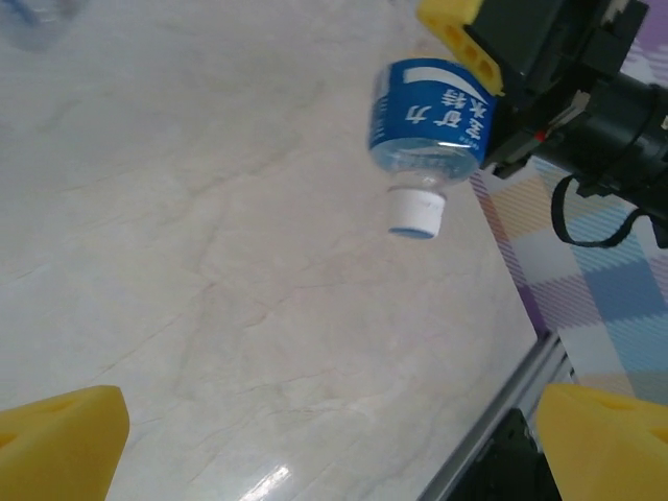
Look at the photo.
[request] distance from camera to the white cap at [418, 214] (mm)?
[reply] 212
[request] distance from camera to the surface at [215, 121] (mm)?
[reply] 384
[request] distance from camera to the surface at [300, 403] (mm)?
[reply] 359
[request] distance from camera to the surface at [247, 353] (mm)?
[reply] 341
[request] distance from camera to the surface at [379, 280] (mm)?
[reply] 464
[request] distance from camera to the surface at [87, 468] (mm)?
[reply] 79
